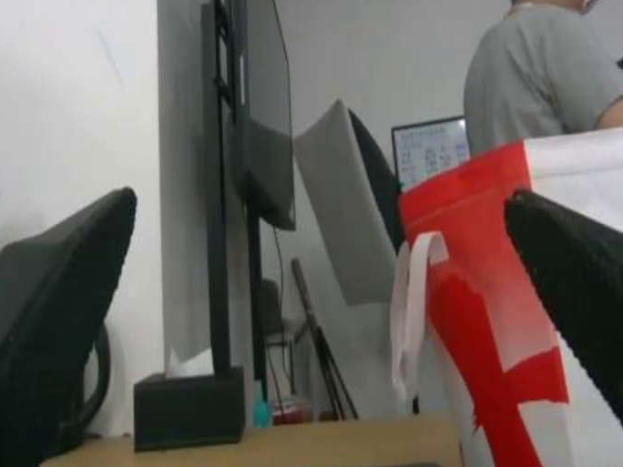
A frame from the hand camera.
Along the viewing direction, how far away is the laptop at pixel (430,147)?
3.10 metres.
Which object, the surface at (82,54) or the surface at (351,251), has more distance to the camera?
The surface at (351,251).
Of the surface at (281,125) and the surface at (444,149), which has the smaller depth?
The surface at (281,125).
